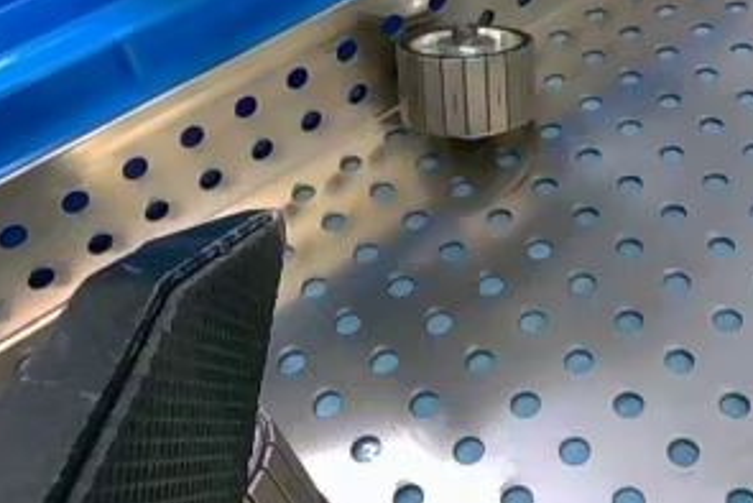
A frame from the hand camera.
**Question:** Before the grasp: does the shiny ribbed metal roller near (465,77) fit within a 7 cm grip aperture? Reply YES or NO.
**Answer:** YES.

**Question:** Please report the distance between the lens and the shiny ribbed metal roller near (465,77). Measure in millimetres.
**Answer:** 257

